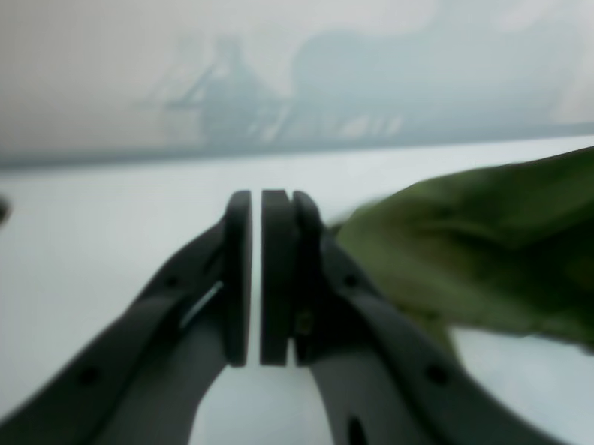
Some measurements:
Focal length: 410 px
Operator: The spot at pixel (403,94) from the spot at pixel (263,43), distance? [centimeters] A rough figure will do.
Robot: roughly 22 centimeters
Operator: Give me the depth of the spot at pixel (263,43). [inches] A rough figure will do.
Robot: roughly 20 inches
